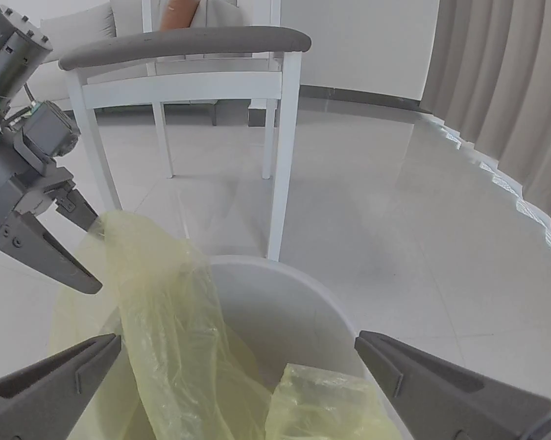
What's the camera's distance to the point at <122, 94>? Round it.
~12 inches
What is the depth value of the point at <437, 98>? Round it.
~64 inches
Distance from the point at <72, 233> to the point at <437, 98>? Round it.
~89 inches
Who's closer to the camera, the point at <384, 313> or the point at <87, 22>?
the point at <384, 313>
